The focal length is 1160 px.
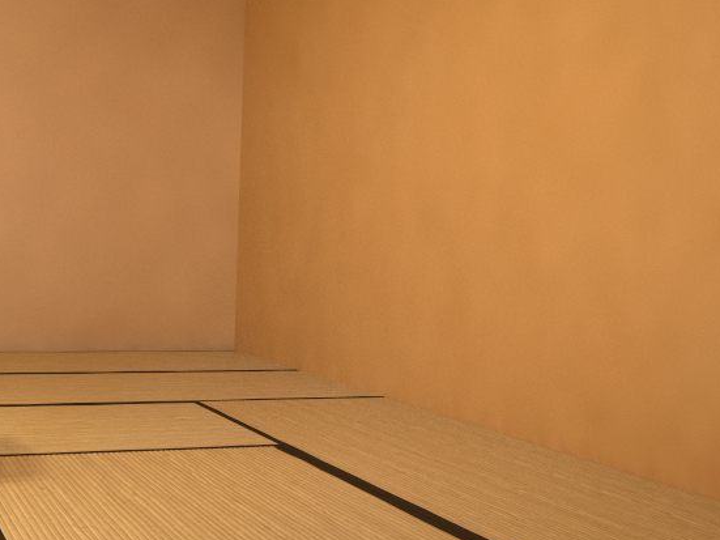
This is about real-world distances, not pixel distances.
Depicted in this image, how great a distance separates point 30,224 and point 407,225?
2395 millimetres

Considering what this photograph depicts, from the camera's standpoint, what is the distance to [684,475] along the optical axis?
124 inches

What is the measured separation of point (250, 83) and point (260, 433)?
3097 mm

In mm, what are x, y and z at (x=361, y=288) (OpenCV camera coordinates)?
(5, 79, 5038)

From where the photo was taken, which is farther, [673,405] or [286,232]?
[286,232]

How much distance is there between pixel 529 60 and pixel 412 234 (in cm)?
99

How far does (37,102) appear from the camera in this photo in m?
6.06

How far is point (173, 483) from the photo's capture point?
295cm

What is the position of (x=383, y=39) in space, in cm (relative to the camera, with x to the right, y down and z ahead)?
(10, -97, 489)

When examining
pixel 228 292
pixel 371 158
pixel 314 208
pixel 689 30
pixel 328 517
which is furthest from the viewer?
pixel 228 292

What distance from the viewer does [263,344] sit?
6.14m

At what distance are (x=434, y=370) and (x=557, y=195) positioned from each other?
1002mm

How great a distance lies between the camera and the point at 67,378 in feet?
16.4

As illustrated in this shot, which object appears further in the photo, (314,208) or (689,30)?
(314,208)

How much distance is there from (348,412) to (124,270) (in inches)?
94.0

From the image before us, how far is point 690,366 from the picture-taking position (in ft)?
10.3

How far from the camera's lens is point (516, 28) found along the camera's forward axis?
395 cm

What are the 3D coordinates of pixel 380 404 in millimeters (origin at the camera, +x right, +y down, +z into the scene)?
(81, 530, 4574)

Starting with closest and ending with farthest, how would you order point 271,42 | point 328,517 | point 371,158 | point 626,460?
point 328,517, point 626,460, point 371,158, point 271,42

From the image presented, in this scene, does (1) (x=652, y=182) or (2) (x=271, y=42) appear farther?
(2) (x=271, y=42)

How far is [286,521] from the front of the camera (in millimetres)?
2601

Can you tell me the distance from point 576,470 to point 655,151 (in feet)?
3.06

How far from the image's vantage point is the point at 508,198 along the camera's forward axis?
3.97 meters
